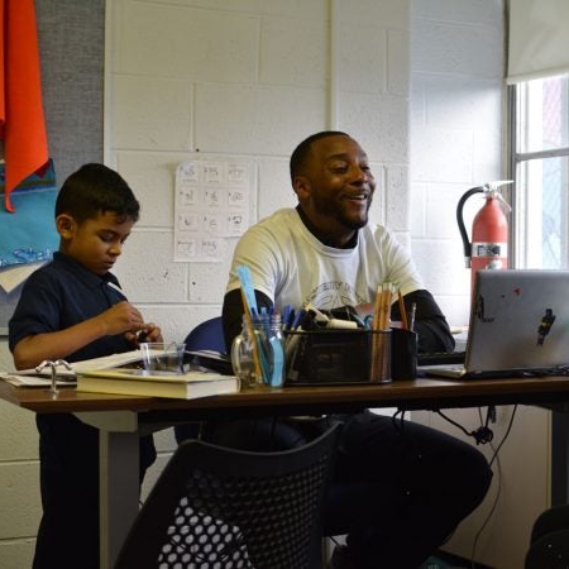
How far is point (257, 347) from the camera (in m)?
1.814
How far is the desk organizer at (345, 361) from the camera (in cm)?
185.4
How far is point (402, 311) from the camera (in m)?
1.997
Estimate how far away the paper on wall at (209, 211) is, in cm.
334.4
